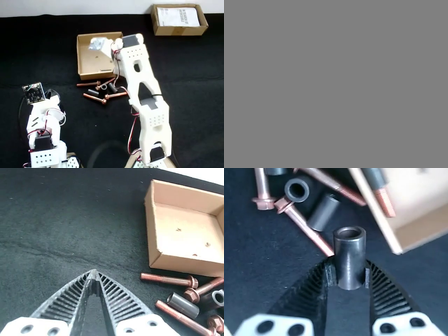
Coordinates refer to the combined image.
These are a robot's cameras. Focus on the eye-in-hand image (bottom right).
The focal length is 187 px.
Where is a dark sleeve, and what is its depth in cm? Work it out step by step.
Position in the image: (349, 255)
Edges: (349, 226), (352, 290)
Size in pixels = sqrt((352 - 349)^2 + (290 - 226)^2) = 64 px
Actual size ≈ 4.2 cm
Depth = focal length * actual size / size in pixels = 187 * 4.2 / 64 = 12.3 cm
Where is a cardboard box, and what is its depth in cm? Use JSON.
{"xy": [405, 194], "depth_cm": 17.9}
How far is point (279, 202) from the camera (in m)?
0.165
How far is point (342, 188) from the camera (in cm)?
16.5
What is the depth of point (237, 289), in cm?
21.0
